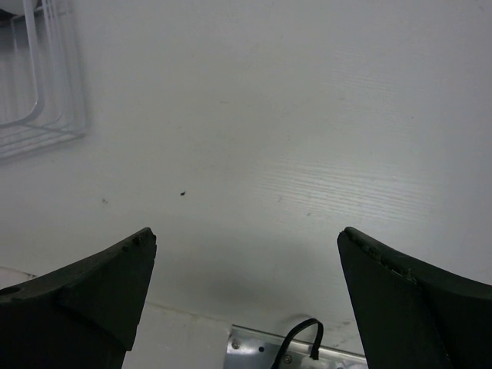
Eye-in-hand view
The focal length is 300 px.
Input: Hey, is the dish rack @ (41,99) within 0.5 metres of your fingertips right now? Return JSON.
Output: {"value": true}
